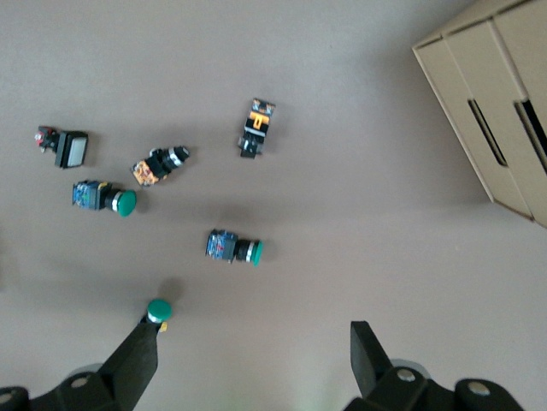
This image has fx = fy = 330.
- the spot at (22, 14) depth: 41.5 centimetres.
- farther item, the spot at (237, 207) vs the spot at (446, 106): The spot at (237, 207).
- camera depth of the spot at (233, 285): 52.3 centimetres.
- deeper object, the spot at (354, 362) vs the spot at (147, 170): The spot at (147, 170).
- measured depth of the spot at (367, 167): 45.6 centimetres.
